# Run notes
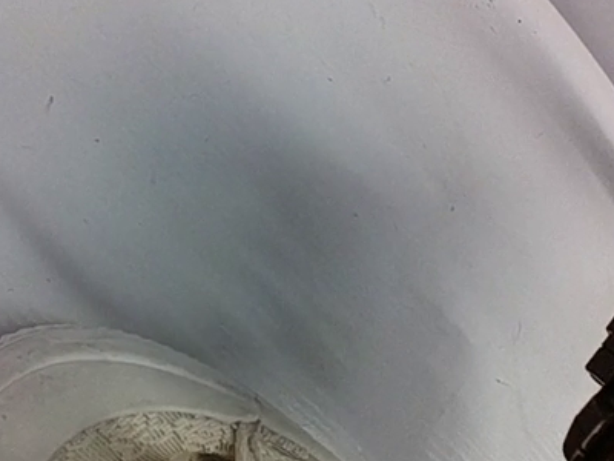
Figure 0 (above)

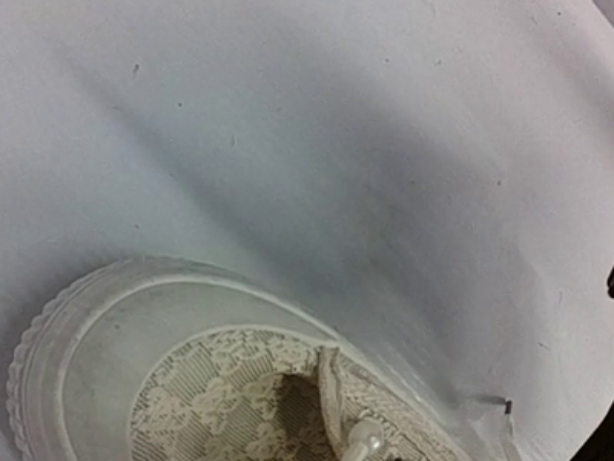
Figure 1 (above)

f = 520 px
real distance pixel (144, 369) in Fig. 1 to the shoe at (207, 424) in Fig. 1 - 26 millimeters
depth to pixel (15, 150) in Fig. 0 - 164 millimeters
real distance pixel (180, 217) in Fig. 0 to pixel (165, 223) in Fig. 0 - 7 millimeters
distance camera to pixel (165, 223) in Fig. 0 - 183 millimeters
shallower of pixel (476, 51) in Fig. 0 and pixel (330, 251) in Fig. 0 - pixel (330, 251) in Fig. 0
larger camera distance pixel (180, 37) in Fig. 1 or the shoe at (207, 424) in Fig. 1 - pixel (180, 37) in Fig. 1
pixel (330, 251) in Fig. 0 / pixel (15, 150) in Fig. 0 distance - 129 millimeters
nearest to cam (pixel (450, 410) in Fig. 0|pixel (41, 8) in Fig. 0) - pixel (41, 8) in Fig. 0
